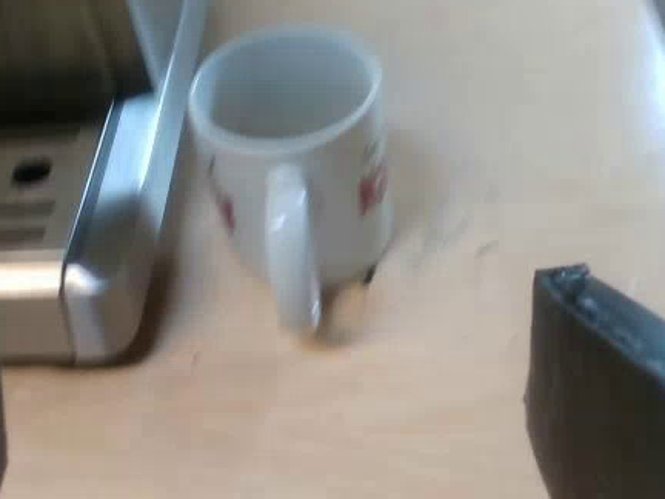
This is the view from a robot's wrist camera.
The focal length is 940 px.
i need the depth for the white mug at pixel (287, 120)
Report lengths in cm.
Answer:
44.9 cm.
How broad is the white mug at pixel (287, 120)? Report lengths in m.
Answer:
0.076 m.
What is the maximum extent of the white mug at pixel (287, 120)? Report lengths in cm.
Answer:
13.7 cm.
